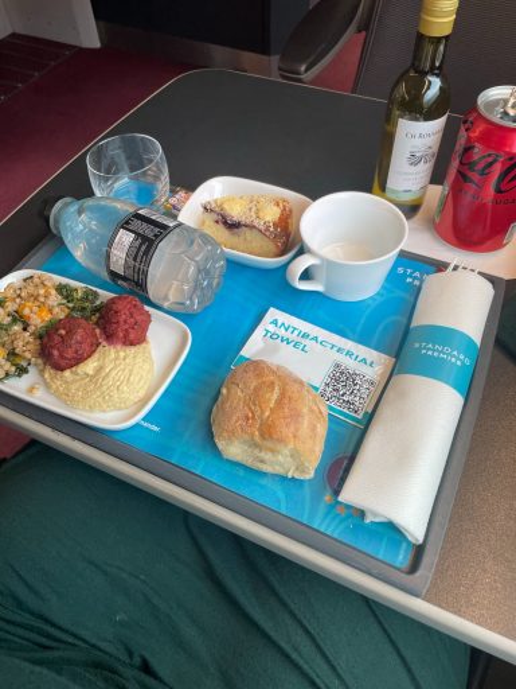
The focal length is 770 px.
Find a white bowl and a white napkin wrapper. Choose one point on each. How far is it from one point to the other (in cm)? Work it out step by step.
White bowl: at (238, 190), depth ~ 62.8 cm
White napkin wrapper: at (422, 404), depth ~ 49.7 cm
Difference across the image ~ 20.4 cm
Depth difference = 62.8 - 49.7 = 13.1 cm
Total distance = sqrt(difference across the image**2 + depth difference**2) = sqrt(20.4**2 + 13.1**2) = 24.2 cm
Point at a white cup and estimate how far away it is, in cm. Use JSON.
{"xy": [348, 245], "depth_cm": 59.6}
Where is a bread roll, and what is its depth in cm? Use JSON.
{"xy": [270, 420], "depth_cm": 48.7}
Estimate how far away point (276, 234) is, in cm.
59.2
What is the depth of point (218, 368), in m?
0.547
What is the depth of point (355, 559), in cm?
46.0
